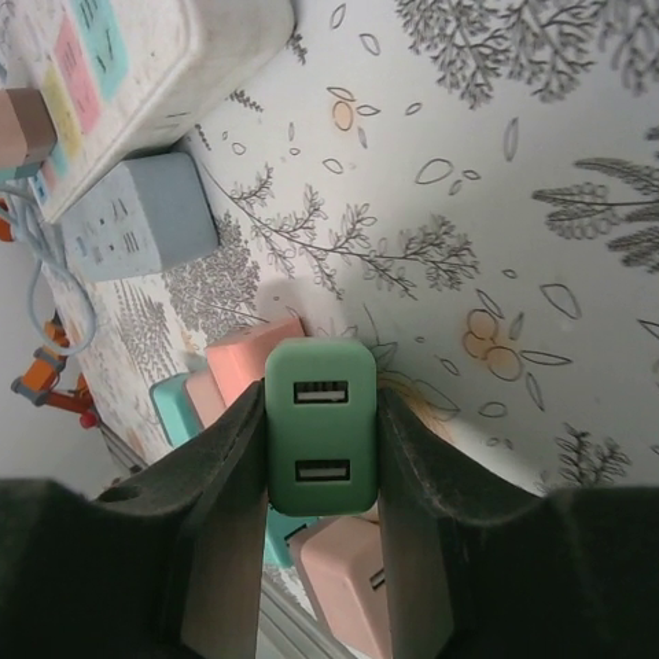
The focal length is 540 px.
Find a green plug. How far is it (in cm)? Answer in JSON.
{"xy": [321, 467], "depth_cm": 12.4}
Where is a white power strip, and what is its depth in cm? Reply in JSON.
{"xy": [212, 41], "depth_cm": 12.0}
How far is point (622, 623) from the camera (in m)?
0.030
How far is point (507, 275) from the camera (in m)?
0.112
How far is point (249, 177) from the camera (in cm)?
18.4
